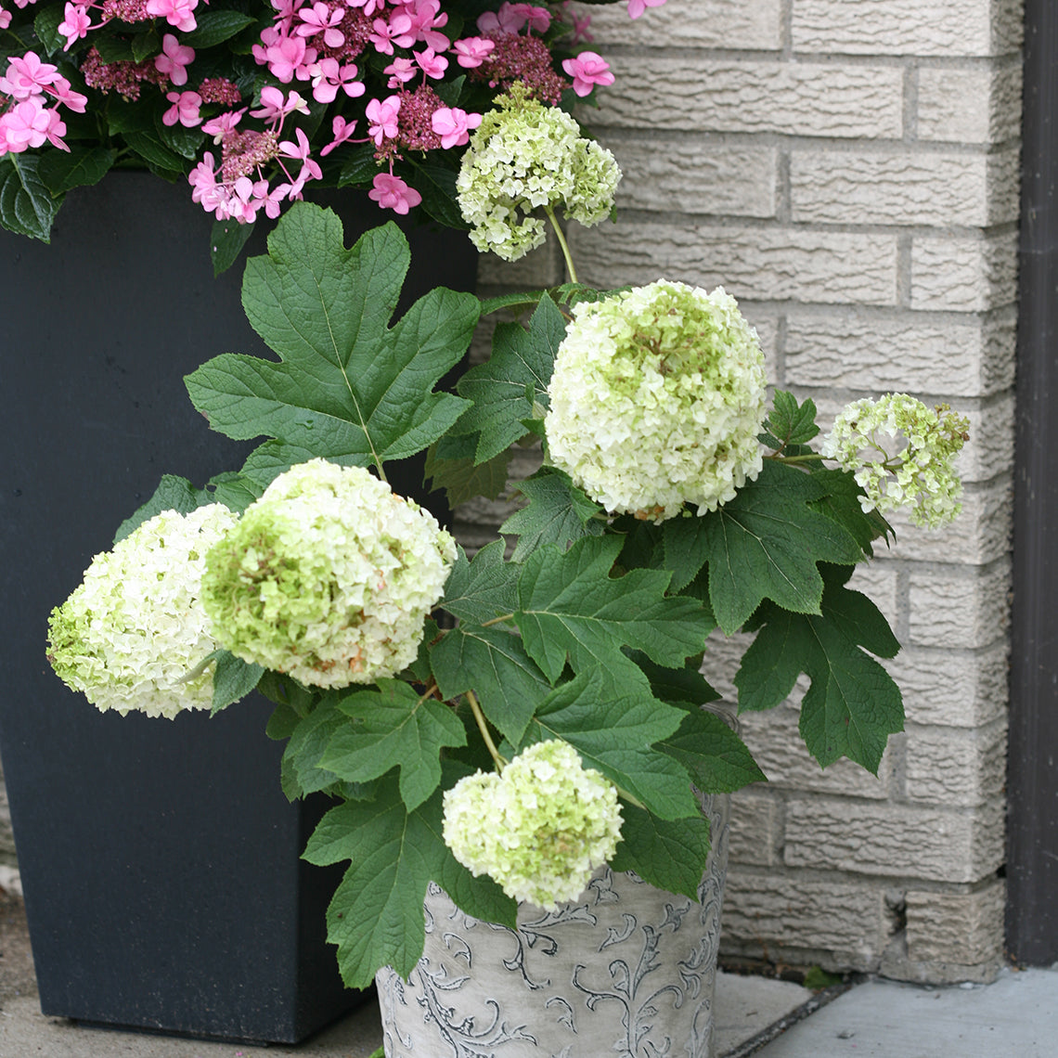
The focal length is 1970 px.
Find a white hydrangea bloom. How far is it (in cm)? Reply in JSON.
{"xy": [327, 578], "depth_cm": 134.3}
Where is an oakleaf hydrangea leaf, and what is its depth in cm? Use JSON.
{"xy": [339, 348], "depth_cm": 161.5}
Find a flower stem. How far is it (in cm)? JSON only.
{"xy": [484, 731], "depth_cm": 146.2}
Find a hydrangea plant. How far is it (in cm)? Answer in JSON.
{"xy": [547, 611], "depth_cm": 149.6}
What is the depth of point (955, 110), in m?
1.985
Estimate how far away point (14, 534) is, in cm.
195.1
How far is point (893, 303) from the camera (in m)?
2.042
